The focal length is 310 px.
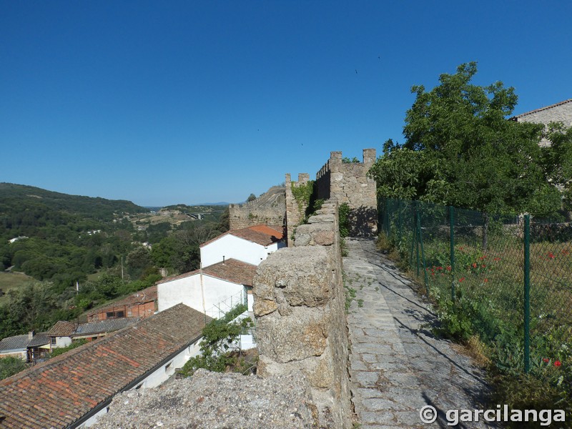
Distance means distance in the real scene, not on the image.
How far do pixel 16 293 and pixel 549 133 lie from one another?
53262 millimetres

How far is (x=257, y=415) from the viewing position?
1.21 meters

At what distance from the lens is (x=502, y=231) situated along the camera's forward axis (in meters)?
4.06

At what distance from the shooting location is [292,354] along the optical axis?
1603mm

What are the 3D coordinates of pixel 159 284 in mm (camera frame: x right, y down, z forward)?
(-8321, 4597, 20734)

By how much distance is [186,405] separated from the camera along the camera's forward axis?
1.31 meters

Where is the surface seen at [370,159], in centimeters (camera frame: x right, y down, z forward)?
(319, -211, 1195)

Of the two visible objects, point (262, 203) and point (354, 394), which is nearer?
point (354, 394)

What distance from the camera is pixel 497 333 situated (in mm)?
3645

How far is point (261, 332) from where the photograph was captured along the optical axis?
1664 millimetres

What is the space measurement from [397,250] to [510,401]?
5.96 metres

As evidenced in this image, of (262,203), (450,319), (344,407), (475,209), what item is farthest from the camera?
(262,203)

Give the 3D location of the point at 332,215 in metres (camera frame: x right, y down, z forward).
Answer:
(0.74, 0.02, 5.06)

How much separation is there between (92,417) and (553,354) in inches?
510

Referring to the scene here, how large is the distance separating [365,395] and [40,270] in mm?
74612

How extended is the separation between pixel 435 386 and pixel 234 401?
2474 mm

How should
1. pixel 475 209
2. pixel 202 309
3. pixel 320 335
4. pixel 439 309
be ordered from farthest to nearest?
pixel 202 309 → pixel 475 209 → pixel 439 309 → pixel 320 335

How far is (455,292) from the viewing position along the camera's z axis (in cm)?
473

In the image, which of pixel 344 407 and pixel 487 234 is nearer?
pixel 344 407

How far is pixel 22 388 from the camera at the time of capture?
10.9 metres

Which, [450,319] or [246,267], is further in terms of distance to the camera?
[246,267]

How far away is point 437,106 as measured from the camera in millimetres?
14508

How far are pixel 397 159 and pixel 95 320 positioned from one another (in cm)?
3104
